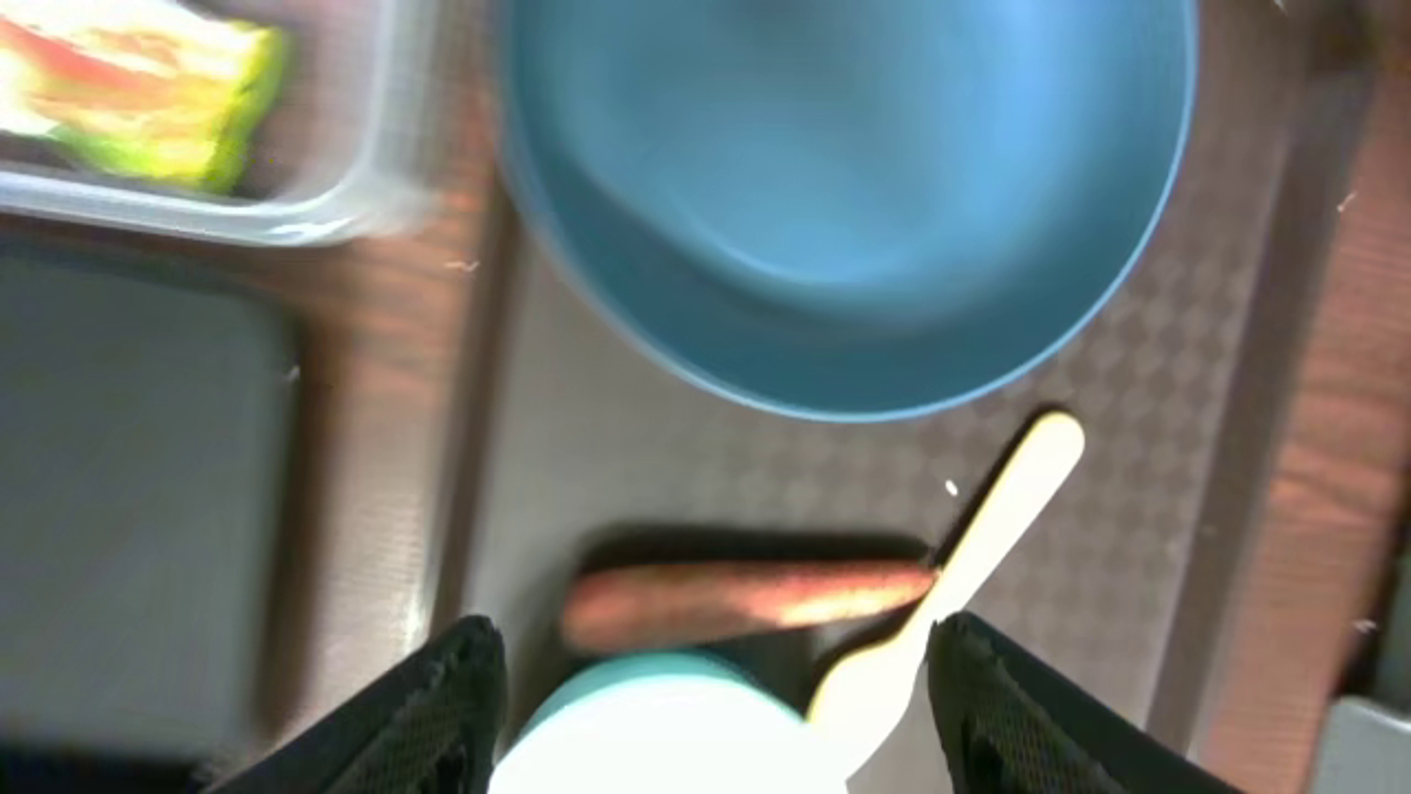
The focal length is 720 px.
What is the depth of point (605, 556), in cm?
25.2
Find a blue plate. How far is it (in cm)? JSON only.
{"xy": [841, 184], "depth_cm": 24.8}
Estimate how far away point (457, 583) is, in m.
0.245
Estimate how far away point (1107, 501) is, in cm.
27.8
